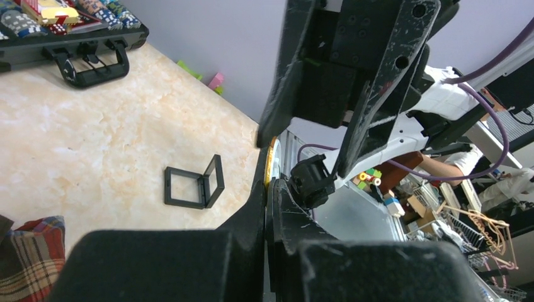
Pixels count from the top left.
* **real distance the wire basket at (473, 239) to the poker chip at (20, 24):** 358 centimeters
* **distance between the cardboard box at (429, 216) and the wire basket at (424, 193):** 26 centimeters
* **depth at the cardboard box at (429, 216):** 288 centimeters
